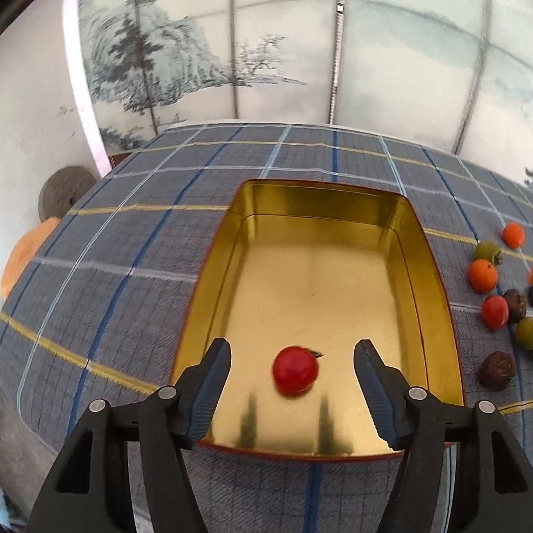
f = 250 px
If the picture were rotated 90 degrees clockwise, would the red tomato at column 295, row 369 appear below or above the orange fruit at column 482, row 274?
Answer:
above
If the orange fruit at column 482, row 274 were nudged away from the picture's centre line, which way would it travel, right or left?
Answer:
right
